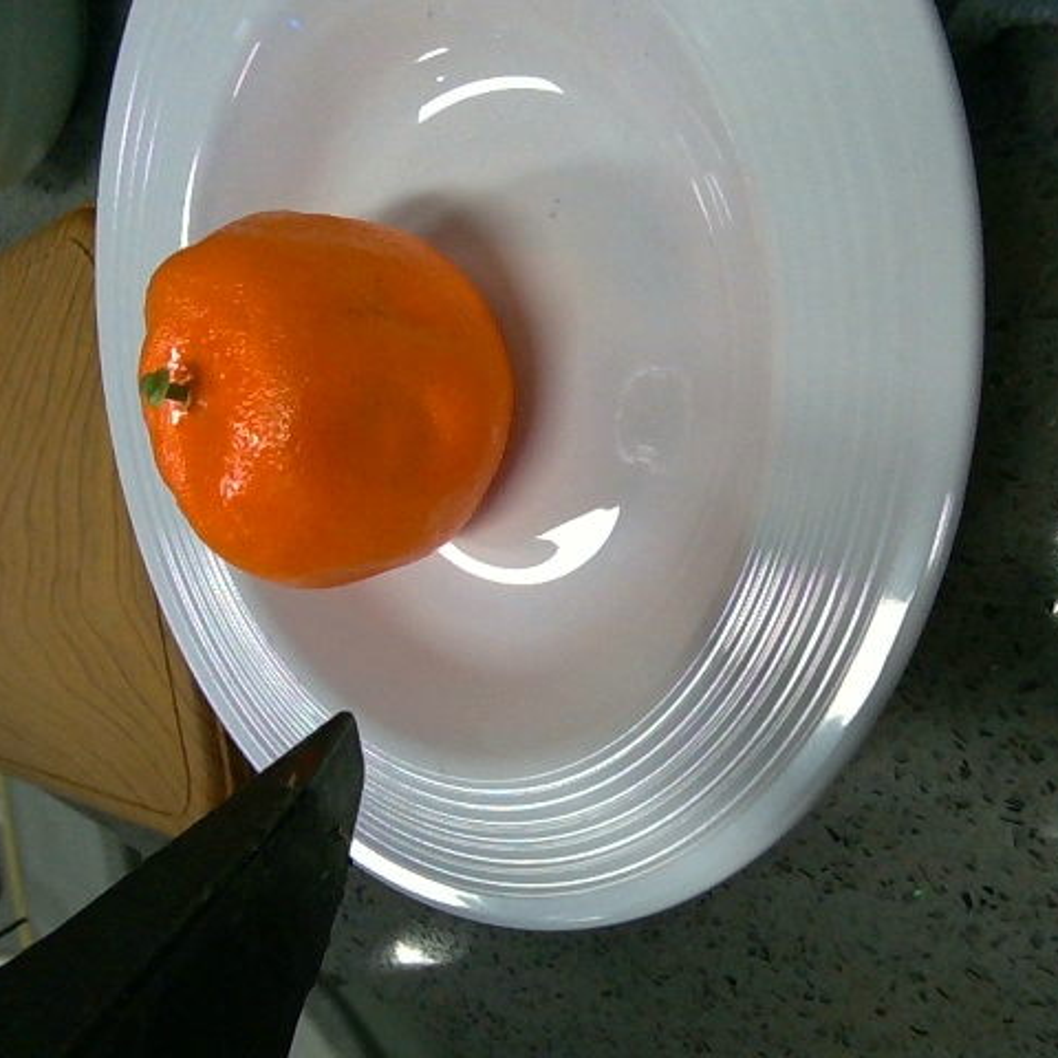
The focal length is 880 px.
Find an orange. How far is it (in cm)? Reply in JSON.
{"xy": [329, 380], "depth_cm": 14.7}
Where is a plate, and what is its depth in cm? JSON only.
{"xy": [706, 208], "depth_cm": 15.0}
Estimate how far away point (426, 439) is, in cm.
16.0
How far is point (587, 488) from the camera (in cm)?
17.9
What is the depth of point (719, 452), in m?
0.158
